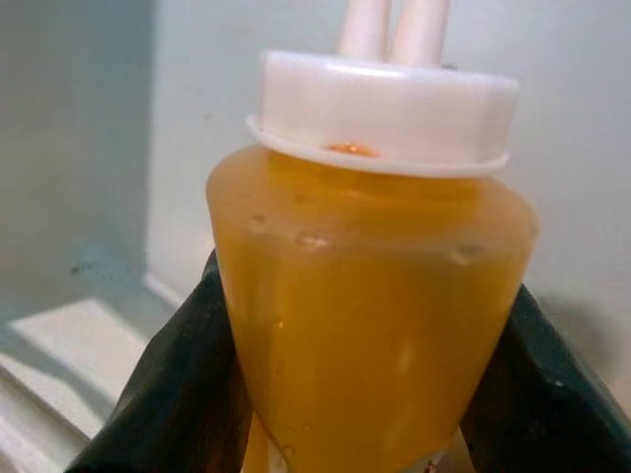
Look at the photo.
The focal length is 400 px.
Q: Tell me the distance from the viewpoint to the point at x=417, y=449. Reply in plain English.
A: Around 6.2cm.
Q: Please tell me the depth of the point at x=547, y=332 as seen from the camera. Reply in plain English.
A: 6.2cm.
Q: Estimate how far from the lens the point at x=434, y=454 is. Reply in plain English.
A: That's 6.4cm.
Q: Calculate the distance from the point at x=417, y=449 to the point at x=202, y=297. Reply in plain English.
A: Somewhere around 4.2cm.
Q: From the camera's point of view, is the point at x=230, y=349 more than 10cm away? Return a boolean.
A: False
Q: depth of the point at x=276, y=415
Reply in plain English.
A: About 6.2cm.
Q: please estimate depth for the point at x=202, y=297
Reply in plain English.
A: 6.5cm from the camera.
